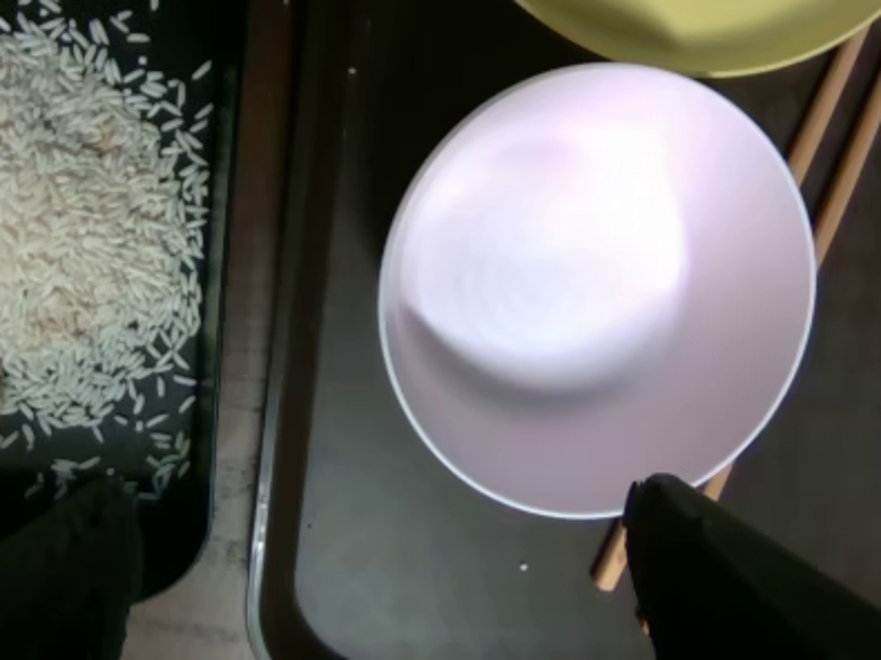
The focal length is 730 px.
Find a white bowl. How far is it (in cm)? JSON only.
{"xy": [596, 293], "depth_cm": 23.5}
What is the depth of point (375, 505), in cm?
23.5
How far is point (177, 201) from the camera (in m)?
0.214
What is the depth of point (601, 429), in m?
0.230
